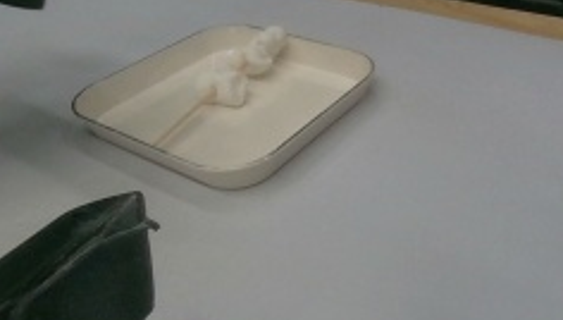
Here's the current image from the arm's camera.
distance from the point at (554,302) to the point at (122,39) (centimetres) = 39.1
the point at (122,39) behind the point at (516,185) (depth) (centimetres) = 20.7
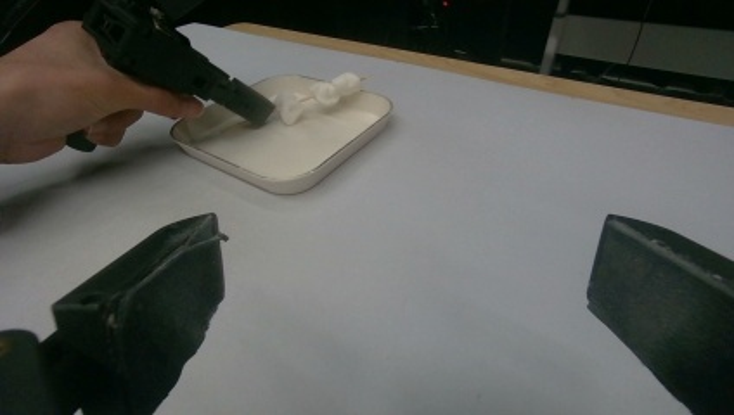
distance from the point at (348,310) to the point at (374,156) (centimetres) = 14.4
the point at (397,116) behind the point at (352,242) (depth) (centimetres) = 12.2
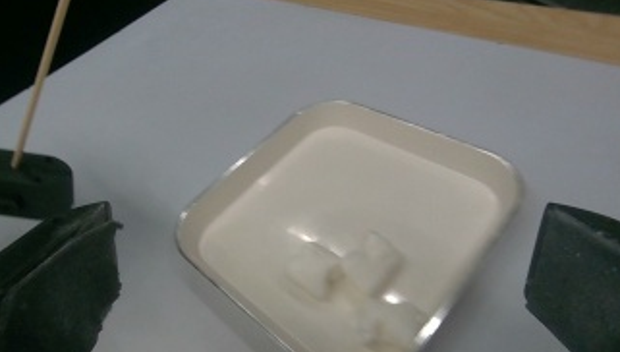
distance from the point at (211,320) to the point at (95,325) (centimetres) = 14.9
